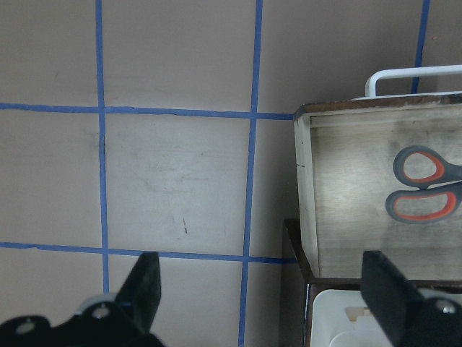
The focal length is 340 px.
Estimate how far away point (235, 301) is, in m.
0.58
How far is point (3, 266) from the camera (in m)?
0.59
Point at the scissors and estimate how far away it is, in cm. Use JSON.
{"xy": [448, 173], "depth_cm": 41.4}
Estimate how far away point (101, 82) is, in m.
0.53
